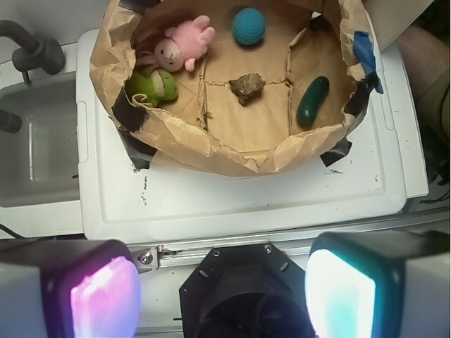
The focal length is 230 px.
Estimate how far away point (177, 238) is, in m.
0.287
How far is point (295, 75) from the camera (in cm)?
29.8
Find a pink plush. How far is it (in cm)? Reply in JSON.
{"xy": [188, 39], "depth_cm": 27.1}
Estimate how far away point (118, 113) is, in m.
0.189
